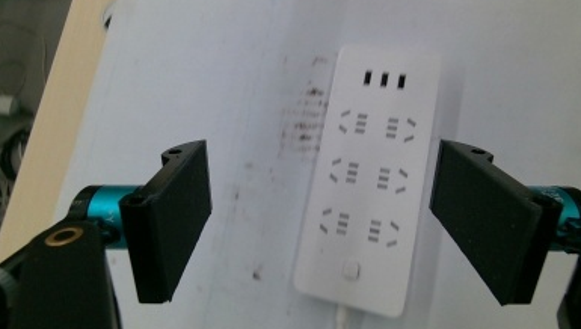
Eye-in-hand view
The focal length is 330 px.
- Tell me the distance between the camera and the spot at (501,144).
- Maybe 272mm.
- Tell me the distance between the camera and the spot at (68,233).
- Maybe 68mm.
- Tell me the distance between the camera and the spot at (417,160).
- Maybe 256mm.
